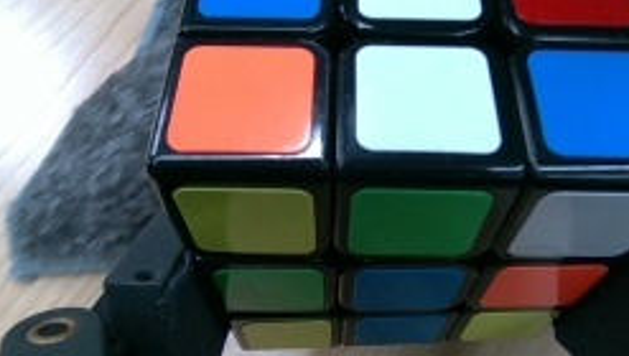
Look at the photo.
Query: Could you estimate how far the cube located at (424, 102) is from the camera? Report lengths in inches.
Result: around 2.2 inches
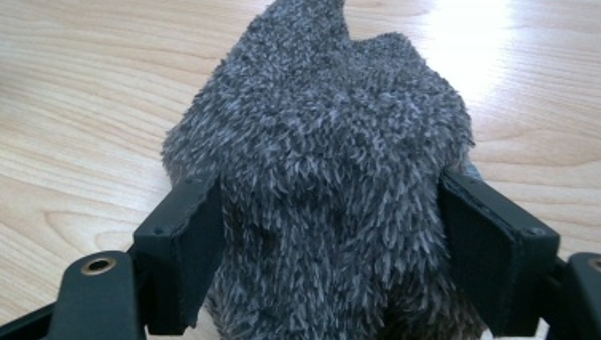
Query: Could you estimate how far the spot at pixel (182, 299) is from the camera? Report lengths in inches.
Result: around 2.7 inches
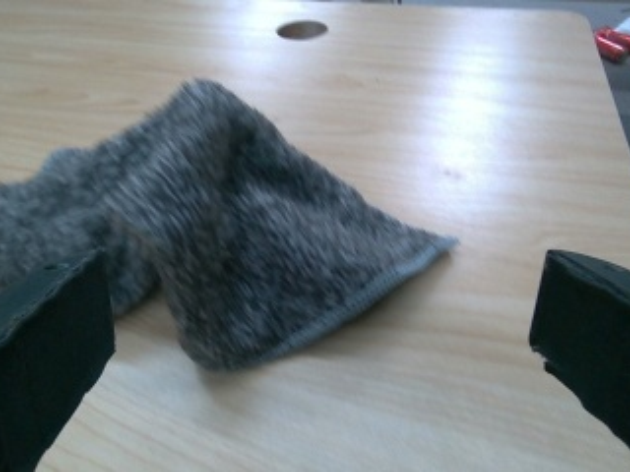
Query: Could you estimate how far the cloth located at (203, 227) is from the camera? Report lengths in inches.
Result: around 5.9 inches
